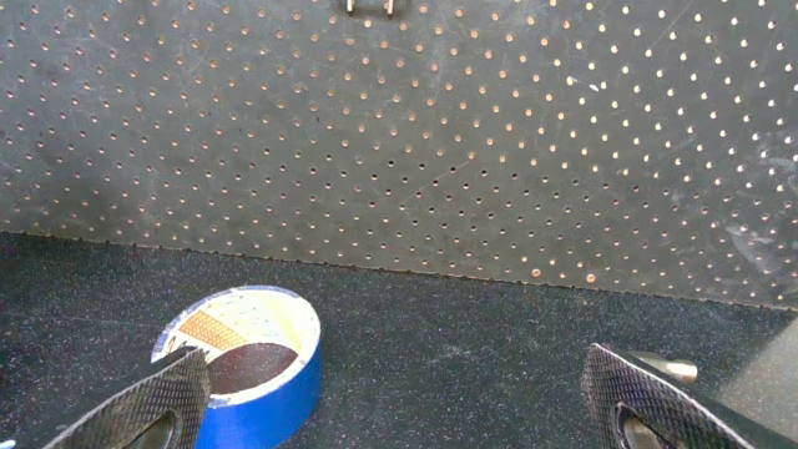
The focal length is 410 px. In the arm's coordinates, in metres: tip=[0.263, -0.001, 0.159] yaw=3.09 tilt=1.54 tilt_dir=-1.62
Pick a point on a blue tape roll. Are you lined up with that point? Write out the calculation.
Blue tape roll: pixel (253, 422)
Going straight down, the gripper lands: below the image
Error right in the image ~ -0.064 m
Error up in the image ~ 0.059 m
Image right, in the arm's axes = (cos(yaw), sin(yaw)) = (cos(3.09), sin(3.09)) = (-0.999, 0.052)
Image up, in the arm's axes = (-sin(yaw), cos(yaw)) = (-0.052, -0.999)
Move = error right * image right + error up * image up = -0.064 * (-0.999, 0.052) + 0.059 * (-0.052, -0.999) = (0.061, -0.062) m
Goal = tip + move = (0.263, -0.001) + (0.061, -0.062) = (0.324, -0.063) m
Length of the move = sqrt(0.061**2 + (-0.062)**2) = 0.087 m
Lined up (within 0.02 m)? 0.087 >= 0.02, so no
